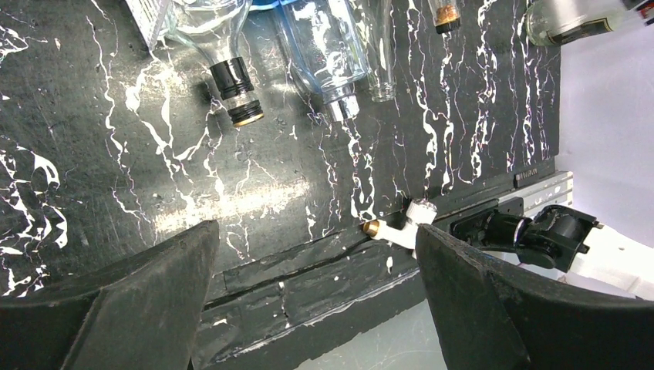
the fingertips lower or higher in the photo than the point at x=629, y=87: lower
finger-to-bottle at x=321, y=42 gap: 21.2 cm
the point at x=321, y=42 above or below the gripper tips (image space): above
